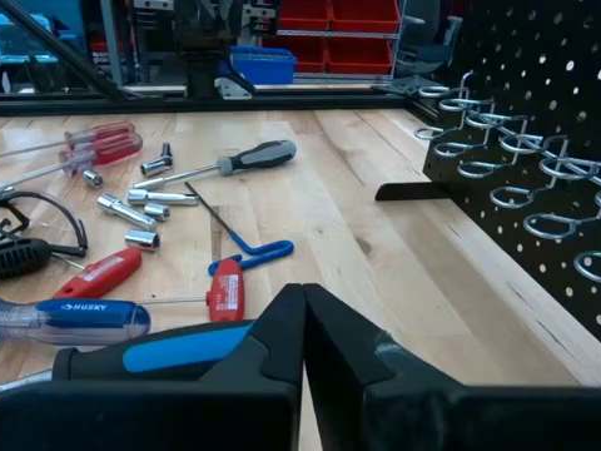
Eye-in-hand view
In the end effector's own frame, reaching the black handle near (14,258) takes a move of 0.203 m left, 0.075 m down and 0.184 m forward.
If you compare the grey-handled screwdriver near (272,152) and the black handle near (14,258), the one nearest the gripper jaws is the black handle.
